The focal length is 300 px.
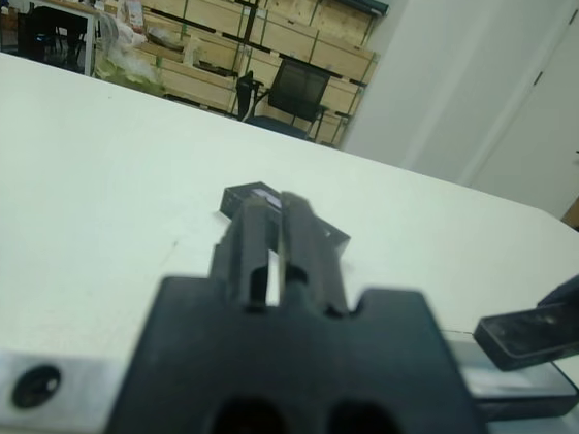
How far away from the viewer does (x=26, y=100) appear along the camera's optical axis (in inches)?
14.77

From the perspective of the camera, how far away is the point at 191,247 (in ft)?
0.744

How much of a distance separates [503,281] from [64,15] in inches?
193.51

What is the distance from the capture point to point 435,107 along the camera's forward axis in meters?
2.758

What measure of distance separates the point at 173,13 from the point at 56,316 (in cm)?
308.6

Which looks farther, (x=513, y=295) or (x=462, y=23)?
(x=462, y=23)

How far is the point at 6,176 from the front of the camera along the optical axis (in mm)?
226

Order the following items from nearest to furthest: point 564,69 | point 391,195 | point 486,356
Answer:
point 486,356, point 391,195, point 564,69

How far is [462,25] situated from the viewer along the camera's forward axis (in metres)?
2.488

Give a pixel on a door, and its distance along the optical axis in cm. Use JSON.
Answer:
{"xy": [568, 133], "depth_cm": 223.7}

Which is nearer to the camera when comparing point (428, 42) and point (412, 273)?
point (412, 273)

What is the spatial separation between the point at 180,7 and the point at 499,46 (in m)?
2.603

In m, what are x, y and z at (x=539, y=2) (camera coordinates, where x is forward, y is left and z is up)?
(2.384, -1.901, 1.636)

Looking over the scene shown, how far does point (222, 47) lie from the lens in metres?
2.737

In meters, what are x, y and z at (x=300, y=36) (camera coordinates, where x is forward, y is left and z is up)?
(2.512, -0.089, 1.457)

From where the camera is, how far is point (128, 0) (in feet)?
7.615

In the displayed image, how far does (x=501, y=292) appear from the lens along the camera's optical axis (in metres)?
0.337

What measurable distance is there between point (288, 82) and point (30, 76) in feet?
7.154

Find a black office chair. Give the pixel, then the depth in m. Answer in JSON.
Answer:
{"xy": [296, 91], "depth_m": 2.458}
